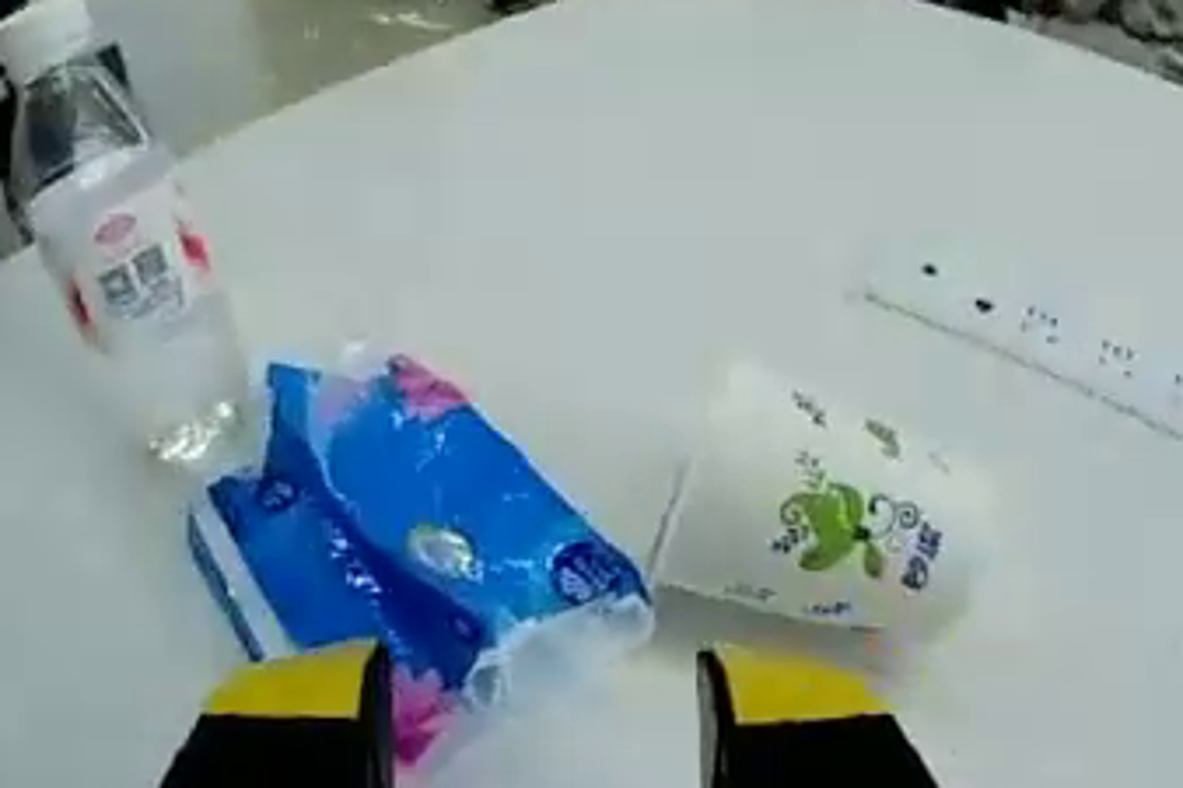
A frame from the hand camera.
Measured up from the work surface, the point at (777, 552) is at 45 mm.
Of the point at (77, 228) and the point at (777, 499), the point at (777, 499) is lower.
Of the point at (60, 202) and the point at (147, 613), the point at (147, 613) is lower.
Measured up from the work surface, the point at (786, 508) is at 55 mm.
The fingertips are 74 mm off the work surface.
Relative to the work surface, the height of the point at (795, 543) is 48 mm.
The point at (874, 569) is 45 mm above the work surface.
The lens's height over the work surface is 198 mm.
